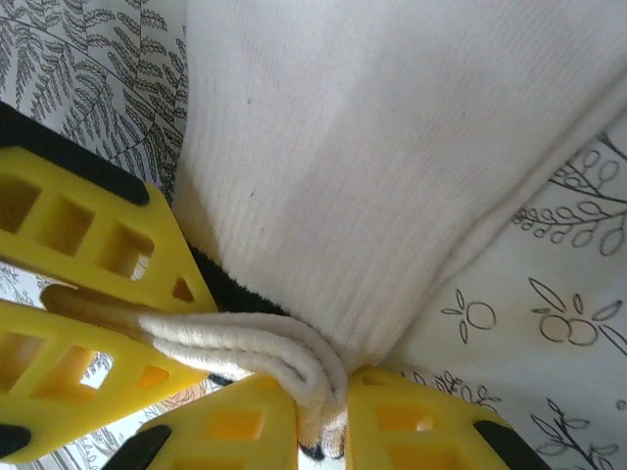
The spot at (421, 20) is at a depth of 68 mm.
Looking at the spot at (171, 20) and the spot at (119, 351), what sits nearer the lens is the spot at (119, 351).
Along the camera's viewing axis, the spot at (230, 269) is 95 mm out.
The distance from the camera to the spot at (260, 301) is 92 mm.
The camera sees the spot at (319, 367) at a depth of 76 mm.
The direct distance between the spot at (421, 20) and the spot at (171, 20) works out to 70 mm.
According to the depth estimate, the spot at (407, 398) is 71 mm from the camera.
